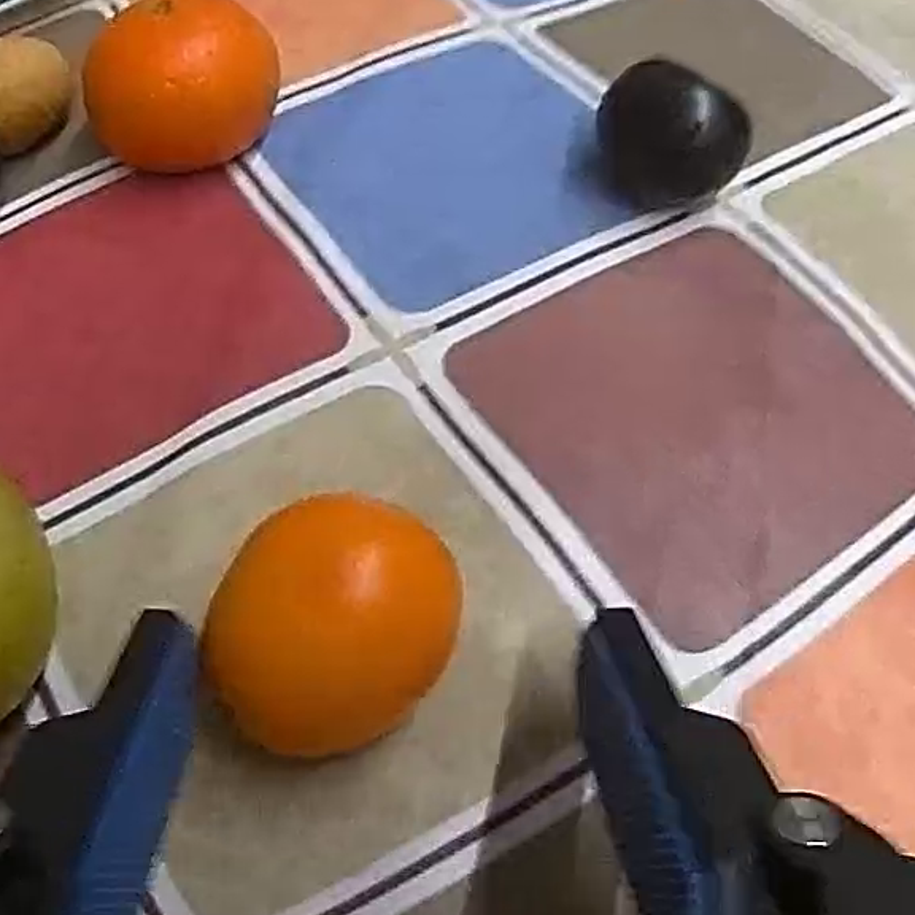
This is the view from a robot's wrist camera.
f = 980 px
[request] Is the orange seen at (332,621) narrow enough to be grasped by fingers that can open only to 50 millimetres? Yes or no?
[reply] yes
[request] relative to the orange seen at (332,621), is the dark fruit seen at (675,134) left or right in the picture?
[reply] right
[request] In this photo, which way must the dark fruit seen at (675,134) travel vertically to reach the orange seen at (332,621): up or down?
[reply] down
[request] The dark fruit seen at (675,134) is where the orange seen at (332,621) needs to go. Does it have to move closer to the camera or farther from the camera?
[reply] farther
